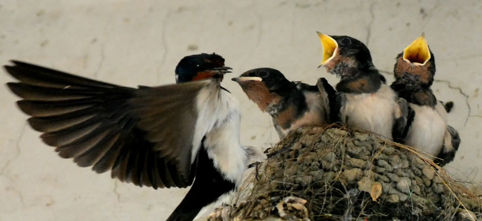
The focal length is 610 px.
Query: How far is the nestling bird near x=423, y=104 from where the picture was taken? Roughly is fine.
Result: 338 millimeters
